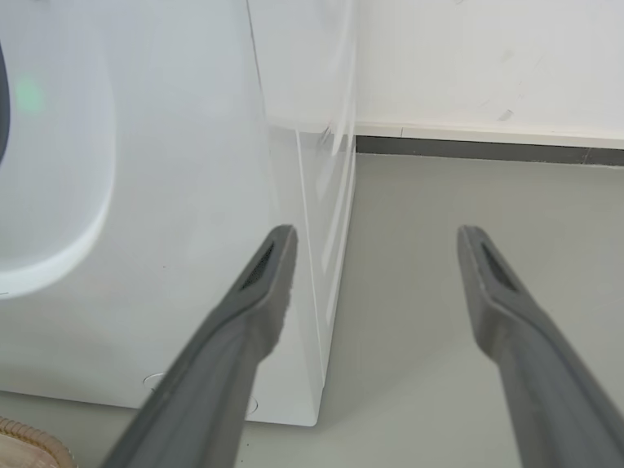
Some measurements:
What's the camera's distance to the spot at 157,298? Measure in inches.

12.4

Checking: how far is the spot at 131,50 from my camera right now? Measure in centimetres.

18.0

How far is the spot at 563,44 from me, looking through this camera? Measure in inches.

25.7

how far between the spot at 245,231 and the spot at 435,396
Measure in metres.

0.374

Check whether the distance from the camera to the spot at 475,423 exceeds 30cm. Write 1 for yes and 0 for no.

1

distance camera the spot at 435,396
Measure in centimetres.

49.5

